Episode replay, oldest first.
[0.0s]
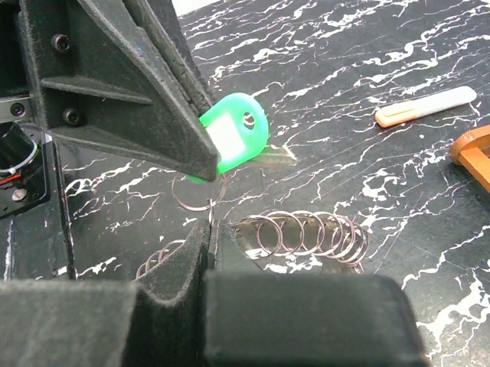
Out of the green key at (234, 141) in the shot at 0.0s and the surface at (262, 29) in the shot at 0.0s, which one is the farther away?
The surface at (262, 29) in the shot at 0.0s.
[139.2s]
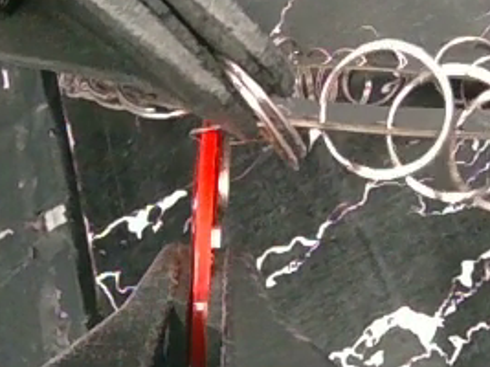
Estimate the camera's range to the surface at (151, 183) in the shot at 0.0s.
40.6 centimeters.
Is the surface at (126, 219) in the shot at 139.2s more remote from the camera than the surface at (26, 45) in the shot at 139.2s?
Yes.
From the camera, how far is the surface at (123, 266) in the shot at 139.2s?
29.3 centimeters.
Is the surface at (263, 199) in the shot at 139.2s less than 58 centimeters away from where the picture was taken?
Yes.
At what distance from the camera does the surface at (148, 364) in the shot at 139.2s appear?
8.8 centimeters.
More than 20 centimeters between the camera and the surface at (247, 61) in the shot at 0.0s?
Yes.
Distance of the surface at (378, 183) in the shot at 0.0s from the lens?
35.8 centimeters.
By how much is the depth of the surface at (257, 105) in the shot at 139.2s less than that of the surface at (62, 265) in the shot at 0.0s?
22.5 centimeters.
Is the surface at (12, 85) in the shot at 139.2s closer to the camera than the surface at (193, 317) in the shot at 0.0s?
No.
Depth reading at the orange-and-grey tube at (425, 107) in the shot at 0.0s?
40.2 centimeters.
